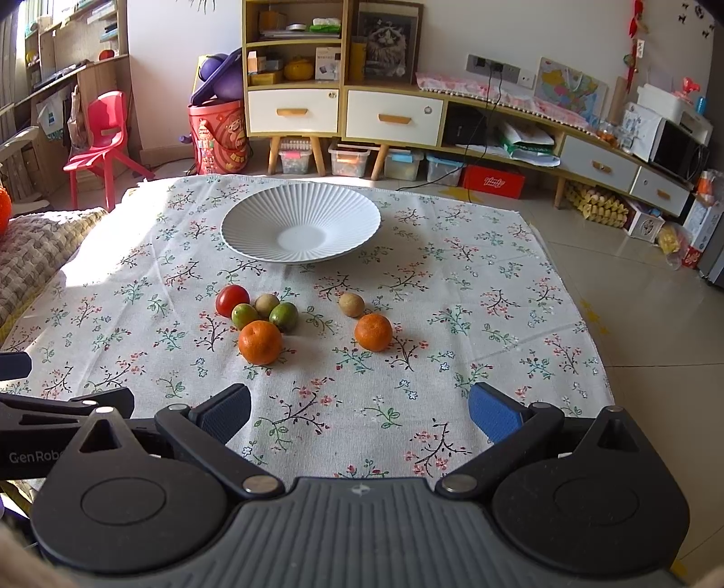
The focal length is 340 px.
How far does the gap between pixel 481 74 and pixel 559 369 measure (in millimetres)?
1399

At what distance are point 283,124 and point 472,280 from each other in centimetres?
108.9

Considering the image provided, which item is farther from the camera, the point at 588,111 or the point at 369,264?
the point at 588,111

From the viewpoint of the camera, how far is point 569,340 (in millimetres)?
353

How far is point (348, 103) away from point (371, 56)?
0.31 meters

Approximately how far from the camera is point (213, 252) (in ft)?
1.36

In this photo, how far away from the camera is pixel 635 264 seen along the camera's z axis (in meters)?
1.17

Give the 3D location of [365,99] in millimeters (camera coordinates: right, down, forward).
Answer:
(23, -764, 1069)

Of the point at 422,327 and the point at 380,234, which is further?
the point at 380,234

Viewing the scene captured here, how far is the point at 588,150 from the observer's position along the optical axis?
108.2cm

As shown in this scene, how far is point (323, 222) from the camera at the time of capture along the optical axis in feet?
1.53

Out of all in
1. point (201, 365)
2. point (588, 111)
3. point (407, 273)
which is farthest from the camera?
point (588, 111)

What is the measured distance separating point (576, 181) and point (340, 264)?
1.52m

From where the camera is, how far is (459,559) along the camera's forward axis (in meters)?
0.04

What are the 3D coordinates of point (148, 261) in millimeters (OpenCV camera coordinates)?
(-294, -64, 401)

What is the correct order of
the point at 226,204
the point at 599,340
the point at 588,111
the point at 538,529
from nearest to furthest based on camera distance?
the point at 538,529
the point at 226,204
the point at 599,340
the point at 588,111

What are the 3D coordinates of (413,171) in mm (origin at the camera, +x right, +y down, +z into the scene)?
(229, -573, 1328)

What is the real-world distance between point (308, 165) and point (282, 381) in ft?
4.12

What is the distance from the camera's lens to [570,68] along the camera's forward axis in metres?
1.04

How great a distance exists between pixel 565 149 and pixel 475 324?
1.24 m

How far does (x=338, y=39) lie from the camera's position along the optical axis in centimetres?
92.3

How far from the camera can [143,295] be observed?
356 millimetres

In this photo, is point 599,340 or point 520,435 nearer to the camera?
point 520,435
